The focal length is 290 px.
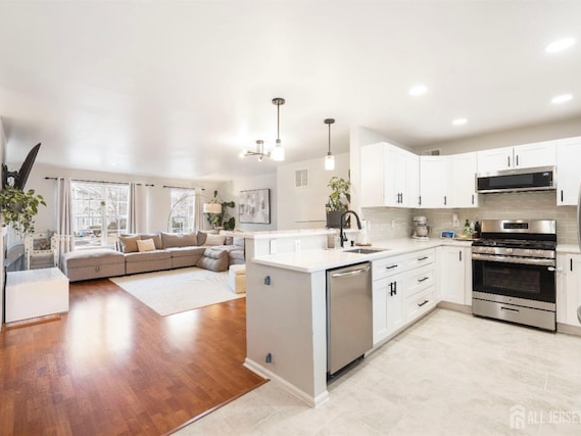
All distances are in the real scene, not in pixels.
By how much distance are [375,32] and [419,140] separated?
2950 millimetres

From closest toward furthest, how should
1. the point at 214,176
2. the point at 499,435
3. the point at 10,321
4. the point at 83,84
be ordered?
the point at 499,435 < the point at 83,84 < the point at 10,321 < the point at 214,176

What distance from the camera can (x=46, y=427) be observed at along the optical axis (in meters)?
1.80

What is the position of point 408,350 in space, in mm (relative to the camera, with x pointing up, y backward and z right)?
(-1244, -2731, 1110)

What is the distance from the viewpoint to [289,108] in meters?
3.24

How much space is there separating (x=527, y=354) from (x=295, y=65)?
3.25 m

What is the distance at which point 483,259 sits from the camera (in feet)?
11.5

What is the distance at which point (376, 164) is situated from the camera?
367 centimetres

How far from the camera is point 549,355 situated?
2.62m

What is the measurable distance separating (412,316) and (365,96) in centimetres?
237

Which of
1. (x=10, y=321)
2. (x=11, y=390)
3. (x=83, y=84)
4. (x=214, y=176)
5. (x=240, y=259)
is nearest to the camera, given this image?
(x=11, y=390)

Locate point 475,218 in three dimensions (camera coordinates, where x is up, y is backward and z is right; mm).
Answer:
(1, -4234, 2688)

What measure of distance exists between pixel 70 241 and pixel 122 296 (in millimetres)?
3382

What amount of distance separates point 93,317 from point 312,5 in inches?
165

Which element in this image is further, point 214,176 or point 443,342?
point 214,176

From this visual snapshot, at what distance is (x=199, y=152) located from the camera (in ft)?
17.8

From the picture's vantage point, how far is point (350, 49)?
6.88ft

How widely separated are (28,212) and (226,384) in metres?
3.22

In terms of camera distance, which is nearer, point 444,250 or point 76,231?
point 444,250

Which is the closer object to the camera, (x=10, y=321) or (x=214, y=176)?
(x=10, y=321)

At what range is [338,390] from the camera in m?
2.13

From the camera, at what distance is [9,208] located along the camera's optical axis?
3384 mm

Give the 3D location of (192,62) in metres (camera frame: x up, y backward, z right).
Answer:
(1.22, -2.28, -0.77)
